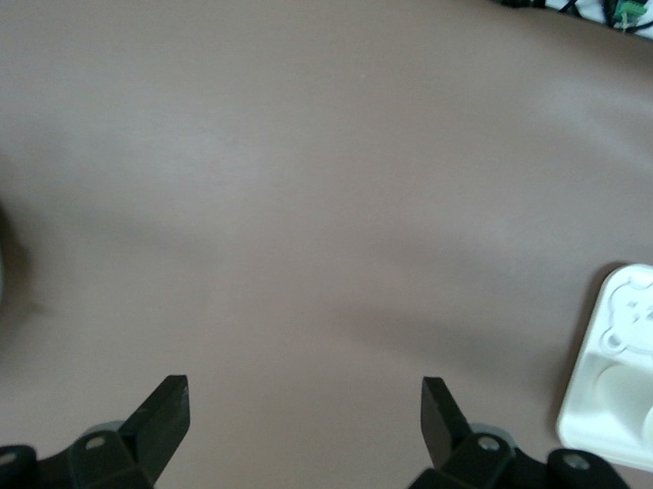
Looking at this photo, what's the depth of the surface at (x=525, y=304) in cm? Leave out the unit.
Answer: 43.5
Is the surface at (x=81, y=238) less than 30 cm from the camera?
Answer: no
Can you tell how far the surface at (x=153, y=181) is from the camera in cm? Leave out the unit.
Answer: 42.0
